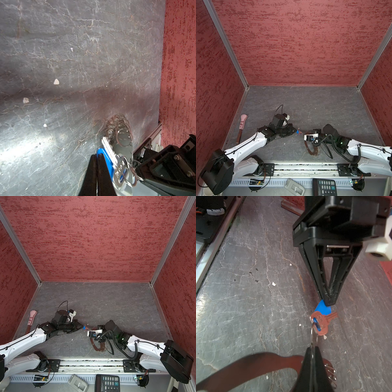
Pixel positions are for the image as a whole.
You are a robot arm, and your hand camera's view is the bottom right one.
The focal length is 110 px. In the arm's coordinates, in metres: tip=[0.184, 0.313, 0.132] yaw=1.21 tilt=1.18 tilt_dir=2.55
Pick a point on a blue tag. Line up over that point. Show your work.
Blue tag: at (321, 307)
Where the gripper would land: (276, 367)
Offset right in the picture ≈ 0.025 m
Offset up in the picture ≈ 0.060 m
Picture right, in the arm's axes = (cos(yaw), sin(yaw)) = (cos(1.21), sin(1.21)) = (0.353, 0.936)
Picture up, in the arm's axes = (-sin(yaw), cos(yaw)) = (-0.936, 0.353)
Move = offset right · picture right + offset up · picture up = 0.025 · (0.353, 0.936) + 0.060 · (-0.936, 0.353) = (-0.047, 0.045) m
New position = tip + move = (0.184, 0.313) + (-0.047, 0.045) = (0.137, 0.358) m
Length of the move = √((-0.047)² + 0.045²) = 0.065 m
Lined up already (within 0.02 m)? 0.065 ≥ 0.02, so no
